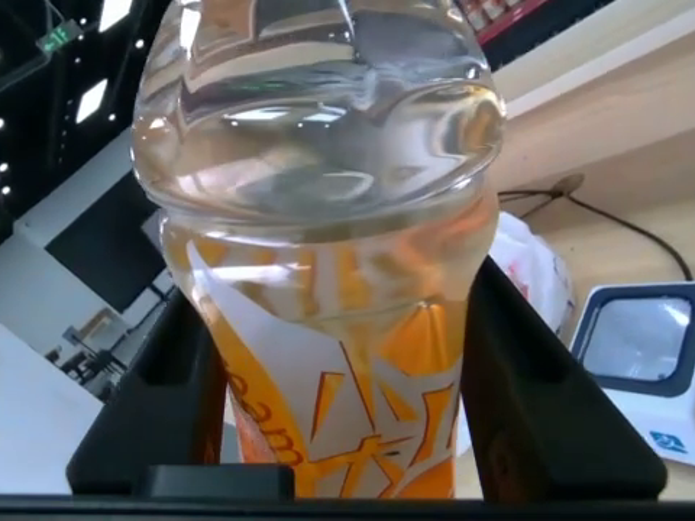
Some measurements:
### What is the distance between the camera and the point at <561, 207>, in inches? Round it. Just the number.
27

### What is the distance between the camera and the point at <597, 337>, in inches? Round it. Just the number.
16

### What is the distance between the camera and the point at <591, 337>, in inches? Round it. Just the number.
16

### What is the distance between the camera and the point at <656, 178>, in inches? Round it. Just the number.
23

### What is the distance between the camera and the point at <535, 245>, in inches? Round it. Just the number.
21

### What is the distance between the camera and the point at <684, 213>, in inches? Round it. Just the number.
21

